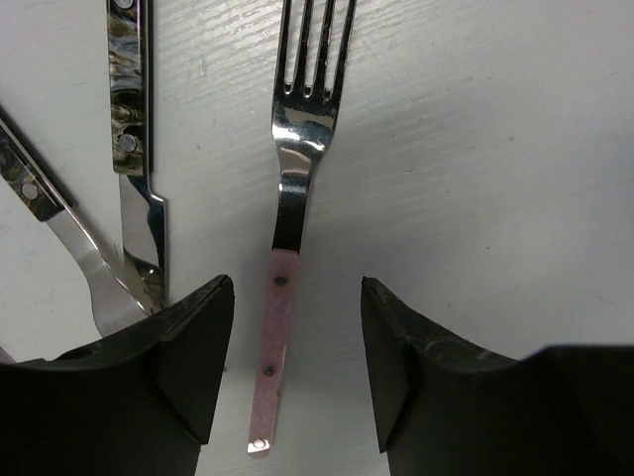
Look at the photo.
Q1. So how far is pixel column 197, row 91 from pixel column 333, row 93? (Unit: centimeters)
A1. ~4.9 cm

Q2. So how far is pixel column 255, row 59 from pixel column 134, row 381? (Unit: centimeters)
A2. ~11.2 cm

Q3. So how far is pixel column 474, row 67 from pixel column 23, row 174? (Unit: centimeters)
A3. ~16.9 cm

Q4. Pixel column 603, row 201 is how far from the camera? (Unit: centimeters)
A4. ~15.1 cm

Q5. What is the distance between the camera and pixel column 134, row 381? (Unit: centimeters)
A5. ~7.0 cm

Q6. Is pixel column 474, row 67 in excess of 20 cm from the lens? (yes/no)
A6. no

